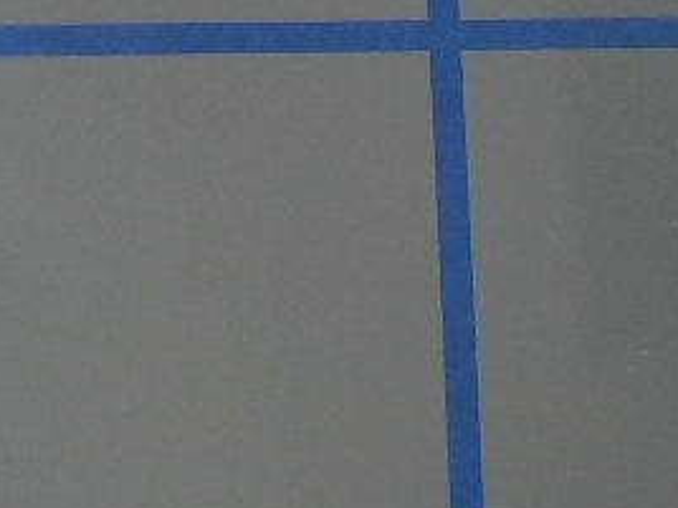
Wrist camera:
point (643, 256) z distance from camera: 350 millimeters
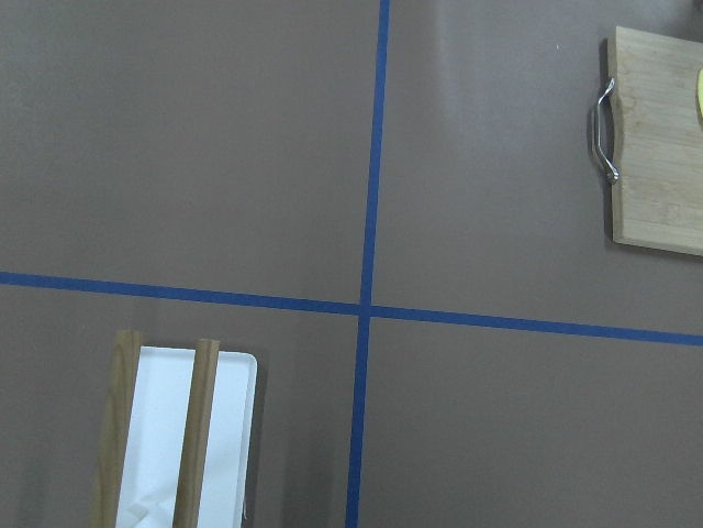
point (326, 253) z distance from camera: 461 millimeters
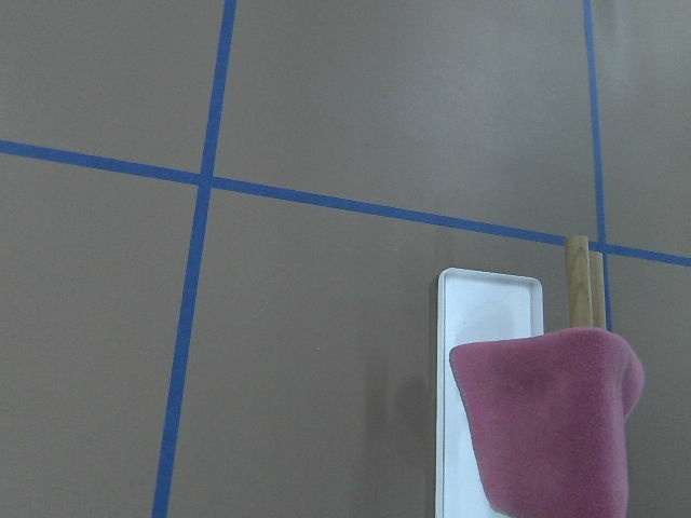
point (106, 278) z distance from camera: 366 millimeters
